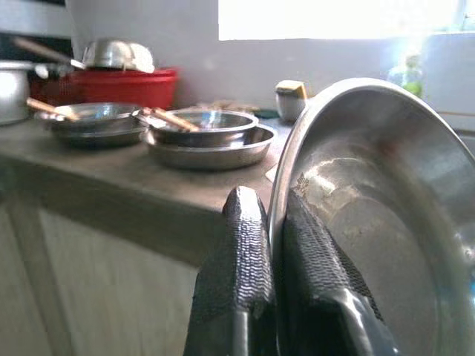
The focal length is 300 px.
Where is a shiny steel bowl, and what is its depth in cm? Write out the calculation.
Location: (114, 53)
Endpoints: (85, 51), (152, 57)
Apparent span = sqrt((152 - 85)^2 + (57 - 51)^2) = 67 px
Actual span ≈ 15.8 cm
Distance = focal length * actual span / apparent span = 300 * 15.8 / 67 = 70.7 cm
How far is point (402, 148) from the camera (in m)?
0.163
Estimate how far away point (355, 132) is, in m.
0.151
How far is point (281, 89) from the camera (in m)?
0.649
